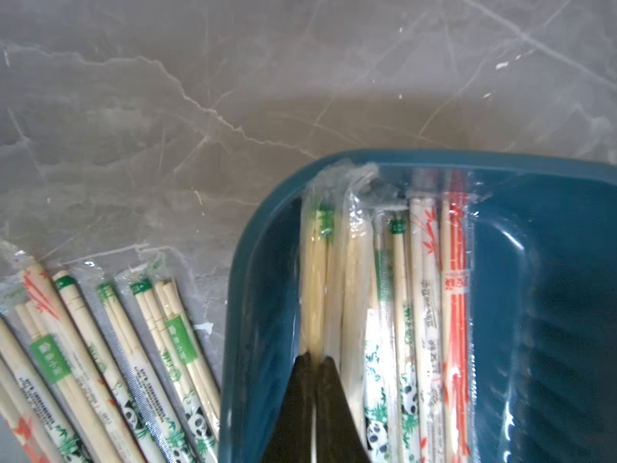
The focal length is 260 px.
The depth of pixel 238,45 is 5.8 inches.
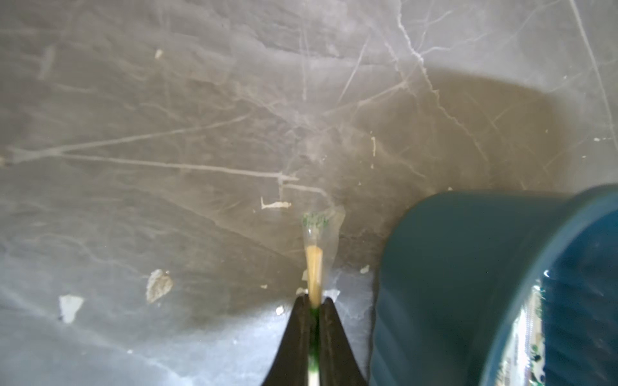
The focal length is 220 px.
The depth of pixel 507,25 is 4.8 inches.
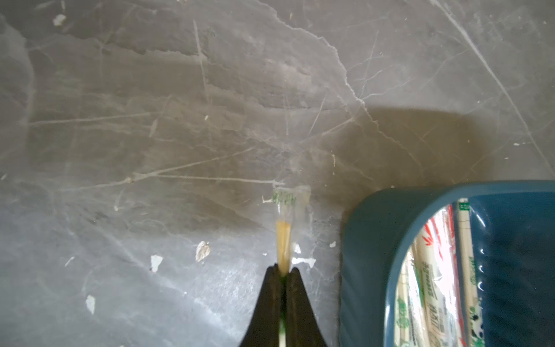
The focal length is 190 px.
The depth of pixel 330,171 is 5.8 inches.
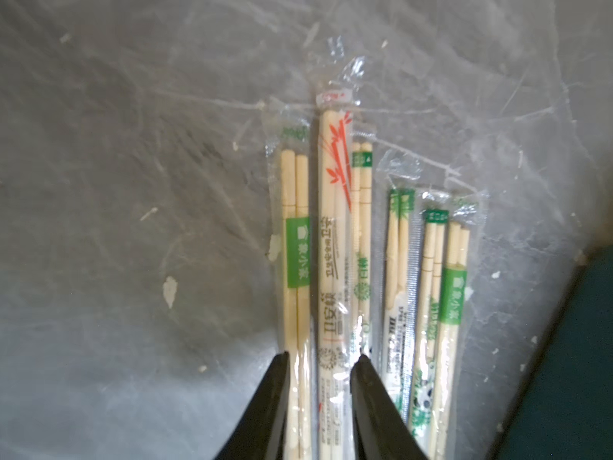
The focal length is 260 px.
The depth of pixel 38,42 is 3.2 inches.
